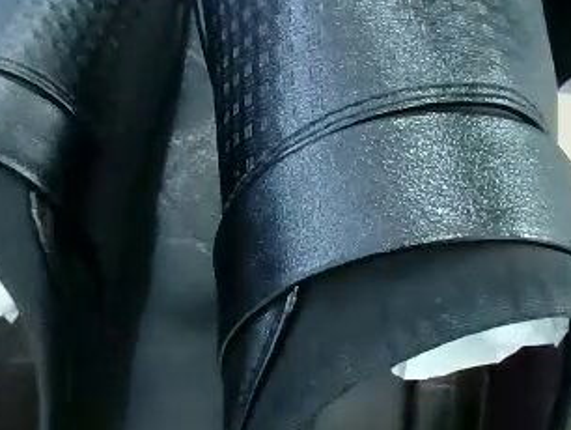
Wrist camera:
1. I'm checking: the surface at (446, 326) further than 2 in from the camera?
yes
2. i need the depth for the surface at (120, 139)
about 17.5 cm
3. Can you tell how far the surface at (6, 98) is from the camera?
about 14.9 cm
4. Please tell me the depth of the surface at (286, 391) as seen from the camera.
about 9.8 cm
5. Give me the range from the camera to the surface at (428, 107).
about 10.6 cm
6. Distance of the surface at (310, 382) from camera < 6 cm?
no
